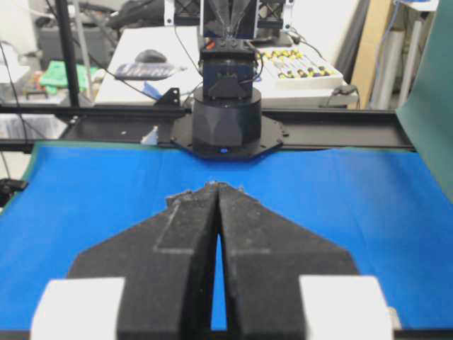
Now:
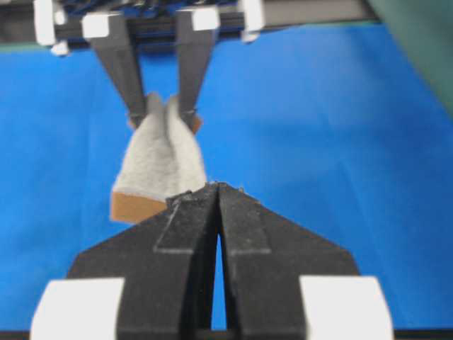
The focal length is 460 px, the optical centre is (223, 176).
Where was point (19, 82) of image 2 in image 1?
[94, 172]
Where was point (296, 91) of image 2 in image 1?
[335, 202]
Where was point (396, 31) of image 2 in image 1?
[427, 159]
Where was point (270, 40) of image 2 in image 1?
[314, 157]
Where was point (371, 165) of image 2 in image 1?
[404, 272]
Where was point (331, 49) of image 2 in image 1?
[368, 170]
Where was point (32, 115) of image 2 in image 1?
[103, 200]
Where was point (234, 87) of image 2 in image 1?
[280, 193]
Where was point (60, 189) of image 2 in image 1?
hidden
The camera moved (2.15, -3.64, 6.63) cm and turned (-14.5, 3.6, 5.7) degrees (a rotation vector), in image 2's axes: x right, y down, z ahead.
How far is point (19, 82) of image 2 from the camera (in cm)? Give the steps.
In image 1: (94, 172)
Lens distortion: small
Corrected for the turn = (94, 172) rotated by (14.5, -3.6, -5.7) degrees = (52, 67)
Disparity in x = 52 - 19 = 33 px
Pixels from centre = 52 - 223 = -171 px
Depth = (focal length * move right - pixels from centre * move ahead) / disparity = (460 * 2.15 - (-171) * 6.63) / 33 = (989 - (-1133.73)) / 33 = 2122.73 / 33 = 64.3 cm
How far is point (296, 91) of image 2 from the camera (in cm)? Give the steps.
In image 1: (335, 202)
Lens distortion: small
Corrected for the turn = (335, 202) rotated by (14.5, -3.6, -5.7) degrees = (303, 75)
Disparity in y = 75 - 91 = -16 px
Pixels from centre = 75 - 176 = -101 px
Depth = (focal length * move down - pixels from centre * move ahead) / disparity = (460 * (-3.64) - (-101) * 6.63) / (-16) = (-1674.4 - (-669.63)) / (-16) = -1004.77 / (-16) = 62.8 cm
